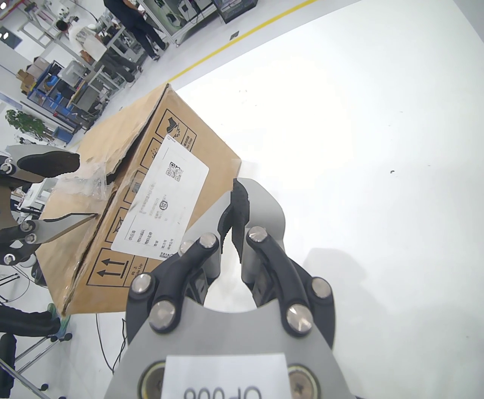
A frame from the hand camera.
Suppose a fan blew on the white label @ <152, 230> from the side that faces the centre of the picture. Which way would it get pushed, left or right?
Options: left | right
left
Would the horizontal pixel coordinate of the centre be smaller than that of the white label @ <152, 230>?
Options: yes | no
no
